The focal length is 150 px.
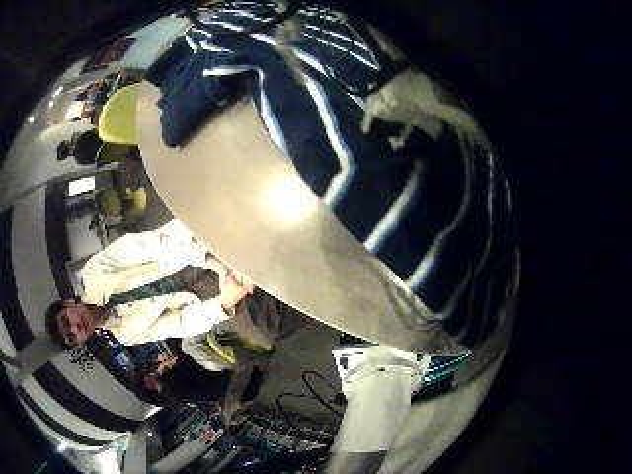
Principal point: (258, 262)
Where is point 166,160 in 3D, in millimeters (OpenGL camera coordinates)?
(-114, 129, -144)

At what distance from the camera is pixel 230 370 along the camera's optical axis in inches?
39.27

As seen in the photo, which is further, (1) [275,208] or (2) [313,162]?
(1) [275,208]

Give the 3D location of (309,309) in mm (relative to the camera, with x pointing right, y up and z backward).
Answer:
(39, -35, -106)

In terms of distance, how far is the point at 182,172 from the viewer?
0.441ft

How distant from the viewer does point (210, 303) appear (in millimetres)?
515

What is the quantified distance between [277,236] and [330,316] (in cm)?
7.1

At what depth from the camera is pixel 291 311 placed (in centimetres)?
52.7

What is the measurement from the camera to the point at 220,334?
1.179 m

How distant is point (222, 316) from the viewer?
49.5 centimetres

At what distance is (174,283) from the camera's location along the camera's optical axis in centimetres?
60.4

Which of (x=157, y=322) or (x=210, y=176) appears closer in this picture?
(x=210, y=176)

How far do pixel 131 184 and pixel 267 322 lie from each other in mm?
3593

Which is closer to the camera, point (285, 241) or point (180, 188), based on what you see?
point (285, 241)

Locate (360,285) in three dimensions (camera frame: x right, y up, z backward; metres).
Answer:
(0.065, -0.014, -0.081)

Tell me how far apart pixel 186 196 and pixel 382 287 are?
189 millimetres

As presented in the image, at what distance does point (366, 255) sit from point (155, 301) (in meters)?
0.701

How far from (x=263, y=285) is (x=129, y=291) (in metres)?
0.686

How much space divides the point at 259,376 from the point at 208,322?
3.300 ft

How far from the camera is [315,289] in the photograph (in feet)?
0.325

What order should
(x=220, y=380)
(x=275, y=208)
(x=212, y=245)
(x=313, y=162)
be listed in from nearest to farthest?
(x=313, y=162) < (x=275, y=208) < (x=212, y=245) < (x=220, y=380)

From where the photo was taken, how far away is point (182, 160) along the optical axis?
5.09 inches

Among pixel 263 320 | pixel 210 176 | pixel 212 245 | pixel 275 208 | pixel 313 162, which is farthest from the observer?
pixel 263 320
